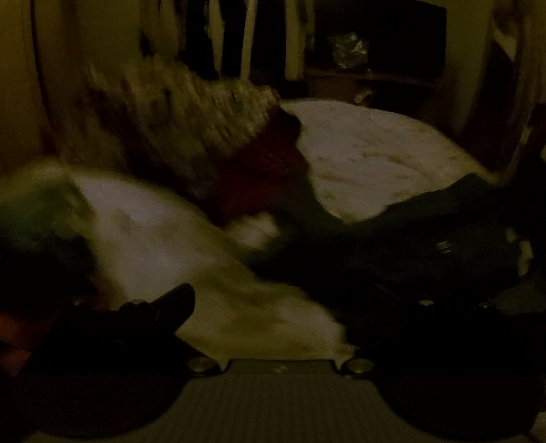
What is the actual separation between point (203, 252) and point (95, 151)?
25.5 cm

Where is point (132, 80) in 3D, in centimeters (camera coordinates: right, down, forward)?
(-22.5, -22.5, 35.3)

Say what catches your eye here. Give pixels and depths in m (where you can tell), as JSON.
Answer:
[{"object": "bed", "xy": [379, 154], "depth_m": 0.802}, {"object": "dark garment", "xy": [404, 249]}, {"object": "pale cloth", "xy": [189, 249], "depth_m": 0.270}]

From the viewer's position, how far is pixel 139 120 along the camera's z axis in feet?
1.208

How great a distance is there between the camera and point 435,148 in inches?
31.57

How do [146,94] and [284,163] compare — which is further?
[284,163]

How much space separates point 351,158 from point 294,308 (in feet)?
1.923

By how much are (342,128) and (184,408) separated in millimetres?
1029

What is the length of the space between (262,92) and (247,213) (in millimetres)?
323

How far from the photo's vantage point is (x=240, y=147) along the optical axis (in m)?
0.586

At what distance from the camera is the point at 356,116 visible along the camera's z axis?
1031 millimetres

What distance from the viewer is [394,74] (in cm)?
177.0

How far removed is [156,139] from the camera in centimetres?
39.8

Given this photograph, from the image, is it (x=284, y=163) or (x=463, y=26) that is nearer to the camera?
(x=284, y=163)

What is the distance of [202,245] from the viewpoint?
29.2 centimetres

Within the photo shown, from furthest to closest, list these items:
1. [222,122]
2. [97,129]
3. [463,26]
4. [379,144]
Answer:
[463,26]
[379,144]
[222,122]
[97,129]

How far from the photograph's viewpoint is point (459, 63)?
5.361 feet

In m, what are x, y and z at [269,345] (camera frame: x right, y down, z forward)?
(-0.004, 0.120, 0.245)
